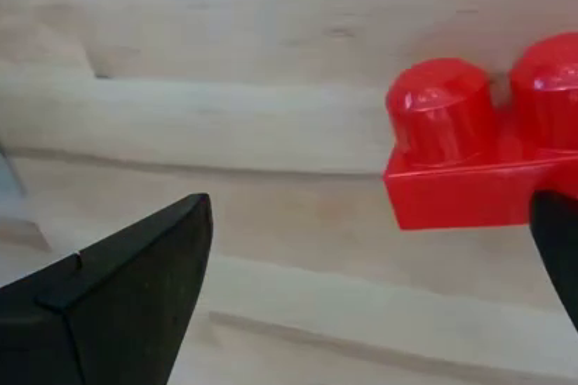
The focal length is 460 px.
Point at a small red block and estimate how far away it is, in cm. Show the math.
Location: (519, 135)
Edges: (518, 61), (527, 222)
Size in pixels = sqrt((527 - 518)^2 + (222 - 61)^2) = 161 px
Physical size ≈ 4.1 cm
Depth = focal length * physical size / size in pixels = 460 * 4.1 / 161 = 11.7 cm
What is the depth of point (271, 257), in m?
0.199
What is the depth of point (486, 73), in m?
0.117
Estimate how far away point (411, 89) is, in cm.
11.4
